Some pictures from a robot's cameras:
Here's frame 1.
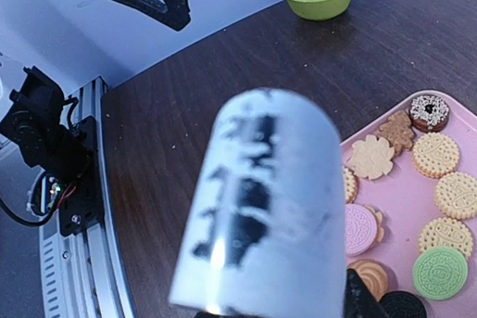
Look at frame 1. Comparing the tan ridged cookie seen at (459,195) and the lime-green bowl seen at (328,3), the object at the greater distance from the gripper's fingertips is the lime-green bowl.
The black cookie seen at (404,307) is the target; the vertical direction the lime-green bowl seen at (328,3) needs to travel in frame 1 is down.
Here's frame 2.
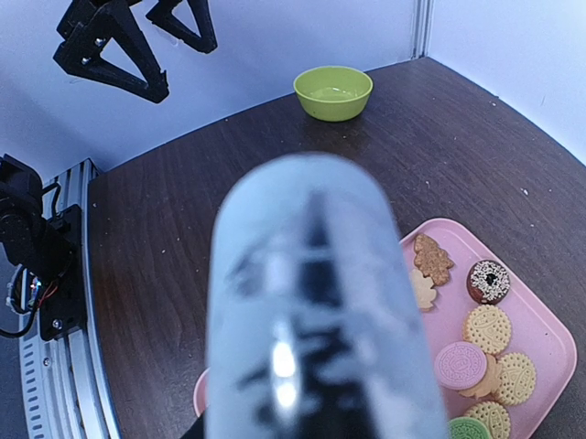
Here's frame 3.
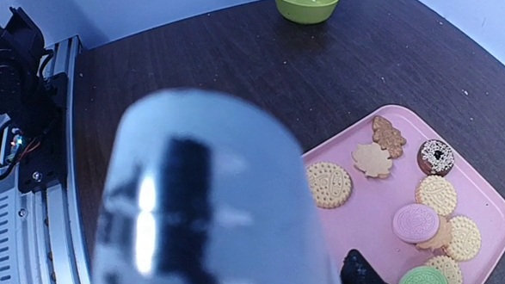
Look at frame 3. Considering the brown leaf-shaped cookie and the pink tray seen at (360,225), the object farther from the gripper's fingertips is the brown leaf-shaped cookie.
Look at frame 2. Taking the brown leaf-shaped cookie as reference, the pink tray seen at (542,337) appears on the right side in the photo.
